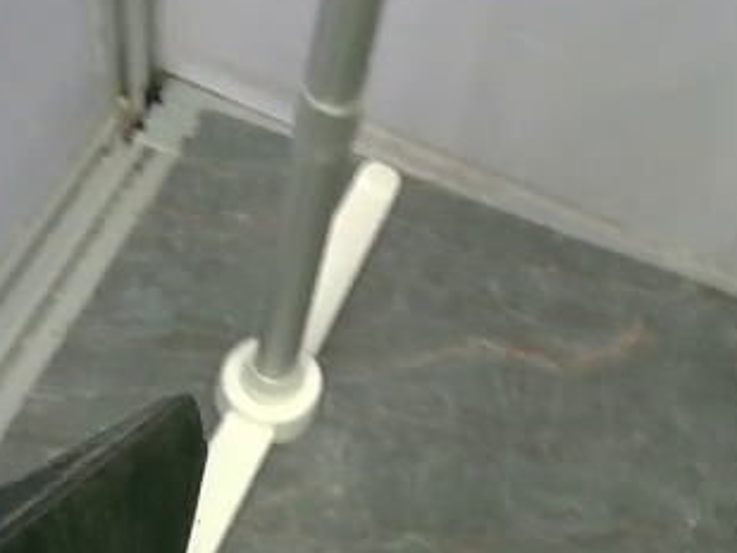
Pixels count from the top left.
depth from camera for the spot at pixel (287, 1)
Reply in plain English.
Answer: The spot at pixel (287, 1) sits about 63.9 cm away.
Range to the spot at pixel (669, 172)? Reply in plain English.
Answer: Around 62.0 cm.
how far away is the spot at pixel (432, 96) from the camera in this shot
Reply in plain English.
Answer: 65.0 cm, roughly.
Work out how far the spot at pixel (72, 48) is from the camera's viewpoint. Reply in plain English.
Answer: Roughly 64.1 cm.
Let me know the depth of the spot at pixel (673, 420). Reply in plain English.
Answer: 59.6 cm or so.
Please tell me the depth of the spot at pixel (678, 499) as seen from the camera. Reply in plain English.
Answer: Somewhere near 56.2 cm.
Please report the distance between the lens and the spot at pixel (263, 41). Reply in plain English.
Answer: 67.3 cm.
